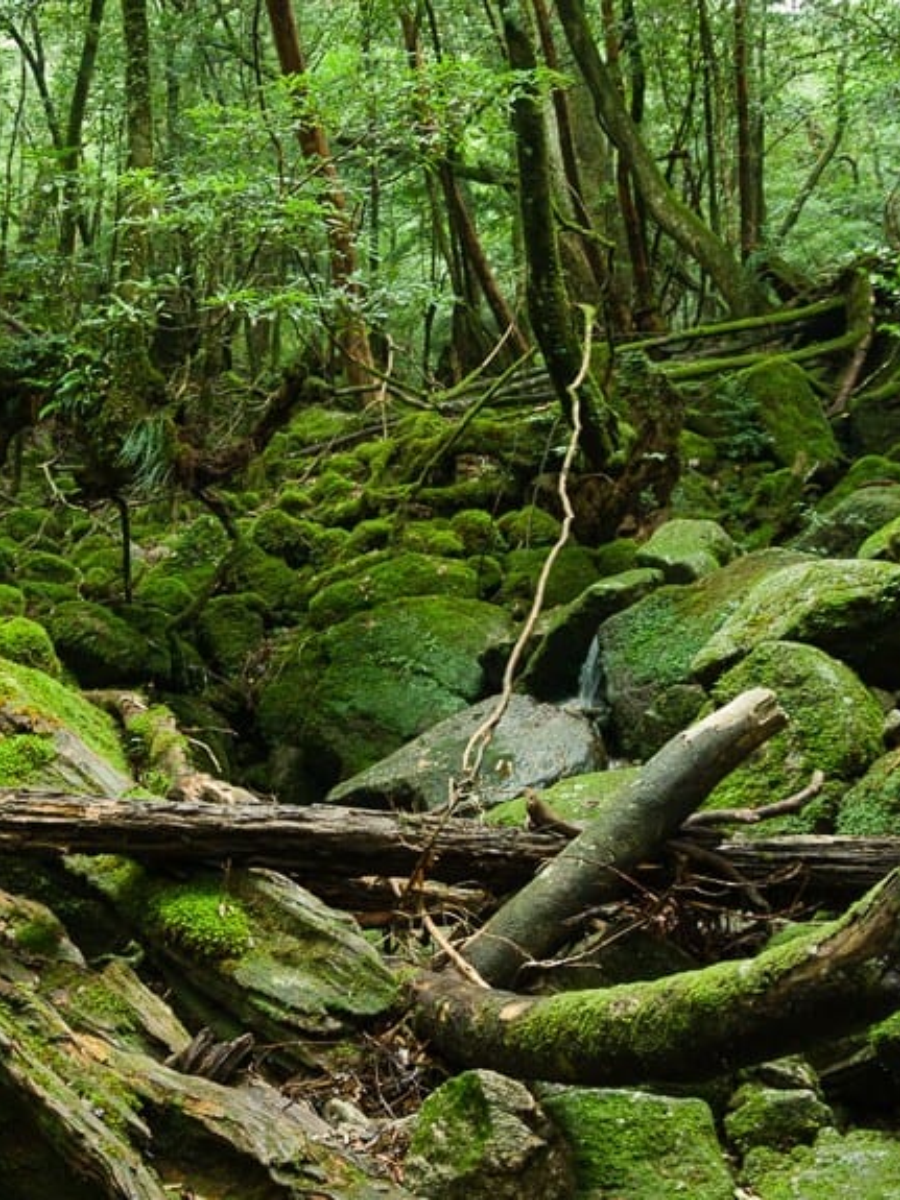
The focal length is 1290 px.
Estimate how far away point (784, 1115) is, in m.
3.969
